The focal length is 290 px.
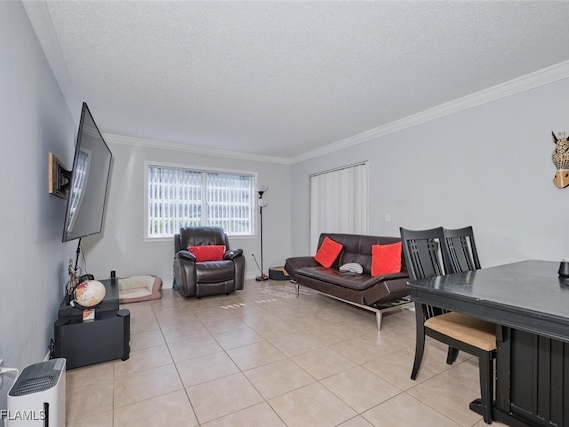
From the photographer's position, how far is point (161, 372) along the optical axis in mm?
2211

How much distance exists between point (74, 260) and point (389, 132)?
456cm

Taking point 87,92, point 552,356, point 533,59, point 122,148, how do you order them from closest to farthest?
point 552,356
point 533,59
point 87,92
point 122,148

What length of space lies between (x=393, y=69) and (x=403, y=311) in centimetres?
274

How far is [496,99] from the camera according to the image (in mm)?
2838

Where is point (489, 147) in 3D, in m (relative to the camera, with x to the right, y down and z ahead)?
(2.10, -0.68, 2.89)

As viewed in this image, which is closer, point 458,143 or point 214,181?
point 458,143

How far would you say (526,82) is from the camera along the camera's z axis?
8.50 feet

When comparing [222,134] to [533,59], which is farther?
[222,134]

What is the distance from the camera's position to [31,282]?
1911 millimetres

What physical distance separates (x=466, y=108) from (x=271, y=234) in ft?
13.2

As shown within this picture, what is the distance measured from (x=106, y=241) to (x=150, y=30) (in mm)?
3531

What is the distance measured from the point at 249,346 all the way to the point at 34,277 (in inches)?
65.3

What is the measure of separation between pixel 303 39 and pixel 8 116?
5.94ft

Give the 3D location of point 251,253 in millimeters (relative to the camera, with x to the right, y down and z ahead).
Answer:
(-635, 787, 5777)

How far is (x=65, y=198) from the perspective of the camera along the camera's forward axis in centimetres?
279

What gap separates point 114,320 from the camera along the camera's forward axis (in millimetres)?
2365

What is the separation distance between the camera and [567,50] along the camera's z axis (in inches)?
86.1

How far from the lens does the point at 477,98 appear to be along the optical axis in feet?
9.72

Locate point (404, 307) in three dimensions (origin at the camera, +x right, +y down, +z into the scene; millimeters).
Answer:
(1484, 1157, 3528)

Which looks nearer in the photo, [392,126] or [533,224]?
[533,224]

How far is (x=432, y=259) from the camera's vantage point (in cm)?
211

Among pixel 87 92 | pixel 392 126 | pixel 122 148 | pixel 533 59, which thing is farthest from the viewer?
pixel 122 148
